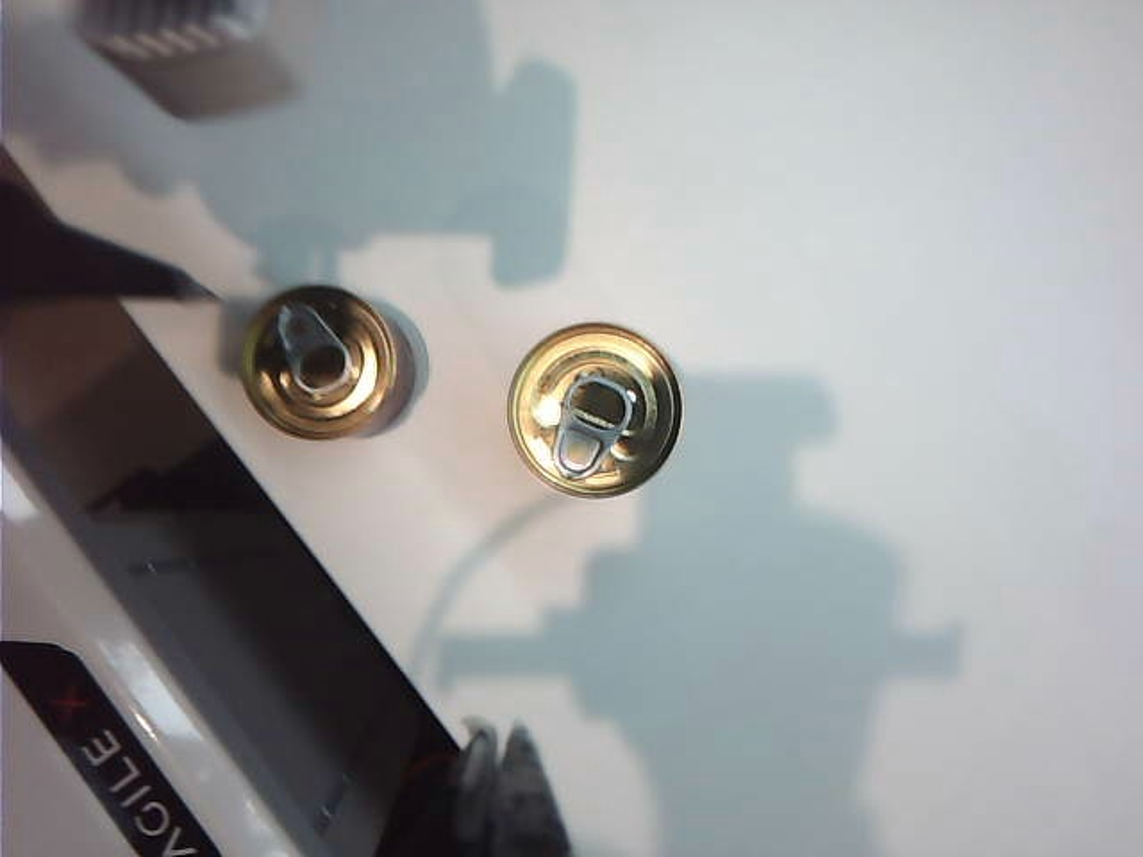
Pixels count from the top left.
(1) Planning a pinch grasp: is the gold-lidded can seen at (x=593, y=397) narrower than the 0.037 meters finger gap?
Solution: No
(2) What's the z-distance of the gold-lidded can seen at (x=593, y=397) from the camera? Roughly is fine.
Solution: 25 centimeters
